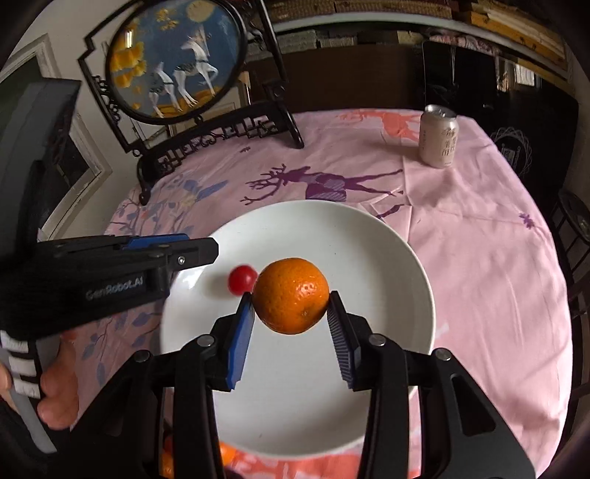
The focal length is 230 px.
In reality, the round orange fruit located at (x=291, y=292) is 3.9 cm wide.
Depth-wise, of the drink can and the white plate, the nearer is the white plate.
